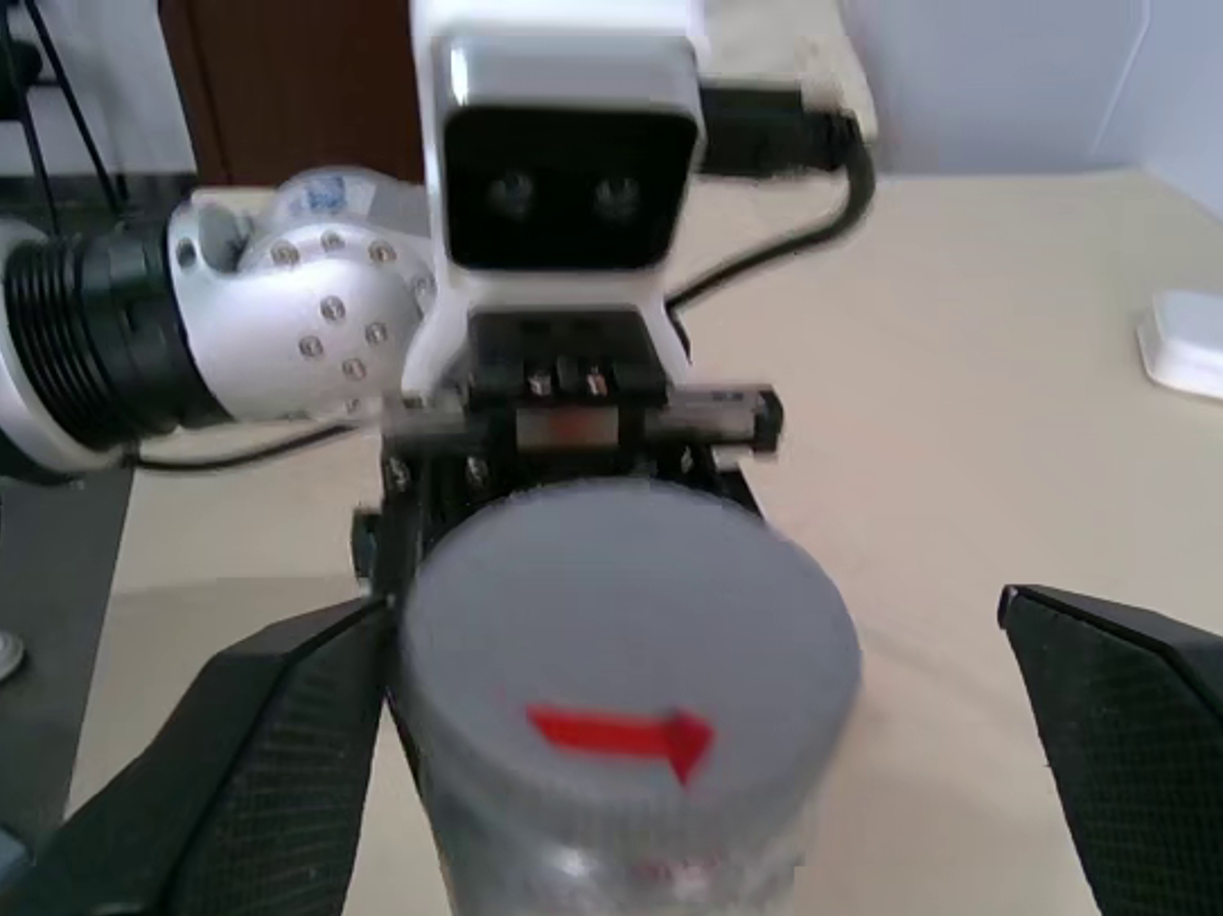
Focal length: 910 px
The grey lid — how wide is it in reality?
about 4.6 cm
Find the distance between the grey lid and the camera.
about 9.8 cm
